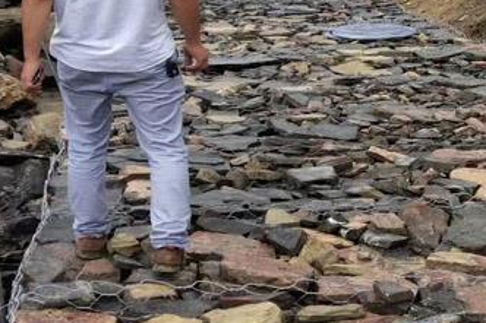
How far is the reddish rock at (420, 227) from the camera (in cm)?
494.5
